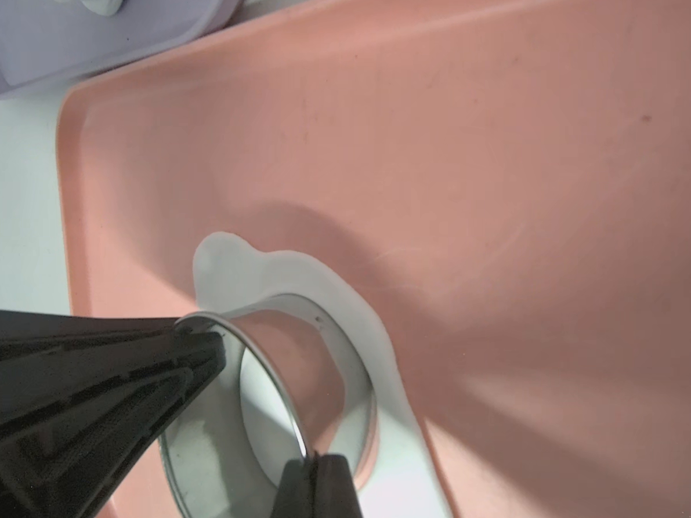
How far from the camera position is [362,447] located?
4.88 inches

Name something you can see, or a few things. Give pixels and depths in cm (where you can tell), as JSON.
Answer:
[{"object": "small metal ring cup", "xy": [362, 421]}, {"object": "dough", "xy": [385, 355], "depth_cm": 11.9}]

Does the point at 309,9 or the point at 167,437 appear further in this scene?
the point at 167,437

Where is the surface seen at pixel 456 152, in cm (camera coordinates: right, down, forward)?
(2.7, -2.5, 10.4)

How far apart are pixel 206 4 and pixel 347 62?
6.6 centimetres

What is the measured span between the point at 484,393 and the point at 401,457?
0.110 feet

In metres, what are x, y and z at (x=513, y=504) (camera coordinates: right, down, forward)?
(0.044, 0.062, 0.117)

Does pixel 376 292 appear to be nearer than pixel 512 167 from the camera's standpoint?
No

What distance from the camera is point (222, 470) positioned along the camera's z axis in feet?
0.442

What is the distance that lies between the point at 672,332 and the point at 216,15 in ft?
0.487

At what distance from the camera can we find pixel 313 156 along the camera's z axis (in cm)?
12.5

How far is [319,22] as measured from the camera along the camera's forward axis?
0.364 ft

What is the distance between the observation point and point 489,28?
96 millimetres

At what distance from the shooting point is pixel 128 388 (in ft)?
0.353

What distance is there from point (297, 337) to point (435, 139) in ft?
0.207

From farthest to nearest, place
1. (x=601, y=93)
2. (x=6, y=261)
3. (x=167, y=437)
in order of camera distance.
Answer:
(x=6, y=261) > (x=167, y=437) > (x=601, y=93)

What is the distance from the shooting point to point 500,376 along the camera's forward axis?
0.361 feet

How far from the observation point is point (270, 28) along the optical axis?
116 millimetres
